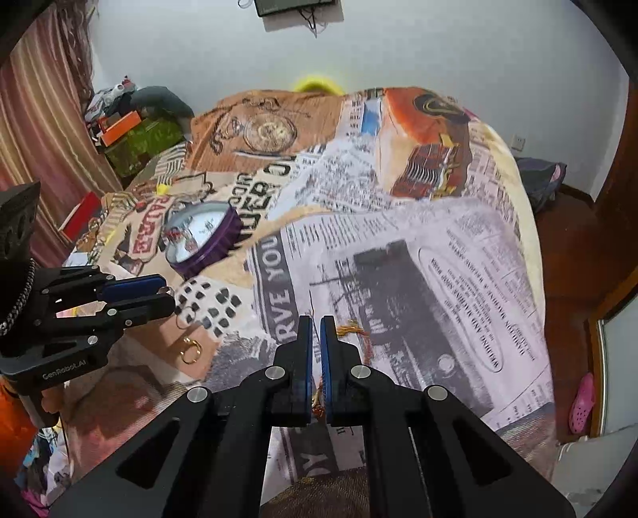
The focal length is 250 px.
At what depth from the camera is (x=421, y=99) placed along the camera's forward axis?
482 millimetres

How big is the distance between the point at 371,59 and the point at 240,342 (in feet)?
4.484

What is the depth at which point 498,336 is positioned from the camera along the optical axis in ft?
0.477

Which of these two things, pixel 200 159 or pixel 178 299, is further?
pixel 200 159

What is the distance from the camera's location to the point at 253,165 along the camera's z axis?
0.503 meters

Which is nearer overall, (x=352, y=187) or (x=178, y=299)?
(x=178, y=299)

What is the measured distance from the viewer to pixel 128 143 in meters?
1.101

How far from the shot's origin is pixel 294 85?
1.125m

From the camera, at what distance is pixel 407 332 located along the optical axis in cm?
16.8

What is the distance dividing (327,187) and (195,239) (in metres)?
0.169

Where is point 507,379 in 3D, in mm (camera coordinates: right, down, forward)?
(144, 84, 121)

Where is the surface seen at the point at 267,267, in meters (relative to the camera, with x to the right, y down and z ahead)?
(-0.037, 0.004, 0.208)

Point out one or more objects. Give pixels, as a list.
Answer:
- pink shoe [580, 403]
- gold ring [190, 351]
- red-and-gold braided bracelet [351, 331]

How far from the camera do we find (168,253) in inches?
10.04

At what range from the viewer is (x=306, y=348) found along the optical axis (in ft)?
0.305

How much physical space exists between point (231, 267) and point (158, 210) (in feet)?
0.829

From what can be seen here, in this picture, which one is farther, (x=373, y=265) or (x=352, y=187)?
(x=352, y=187)

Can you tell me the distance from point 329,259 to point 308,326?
0.113 metres
